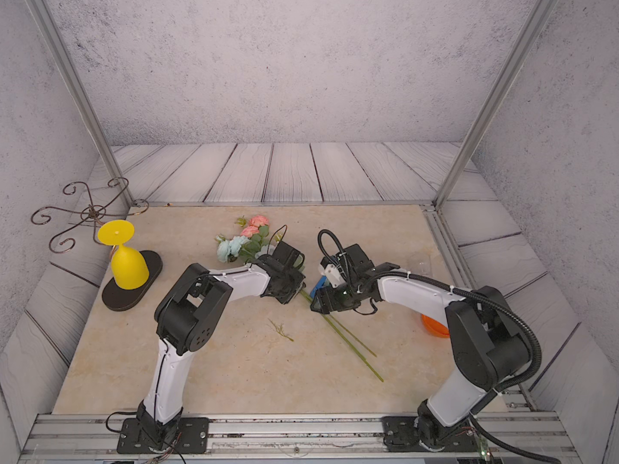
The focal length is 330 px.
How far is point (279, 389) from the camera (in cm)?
81.8
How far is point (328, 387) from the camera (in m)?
0.82
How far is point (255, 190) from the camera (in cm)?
123.3
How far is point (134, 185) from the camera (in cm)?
120.7
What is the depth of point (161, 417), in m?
0.62
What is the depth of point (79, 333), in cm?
93.0
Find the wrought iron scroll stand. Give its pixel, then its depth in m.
(91, 212), 0.767 m
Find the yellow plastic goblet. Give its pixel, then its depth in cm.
(127, 266), 76.8 cm
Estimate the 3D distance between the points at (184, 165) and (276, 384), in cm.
76.8
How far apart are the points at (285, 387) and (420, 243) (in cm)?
66.5
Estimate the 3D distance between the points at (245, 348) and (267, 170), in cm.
61.1
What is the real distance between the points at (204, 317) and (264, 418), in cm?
40.4
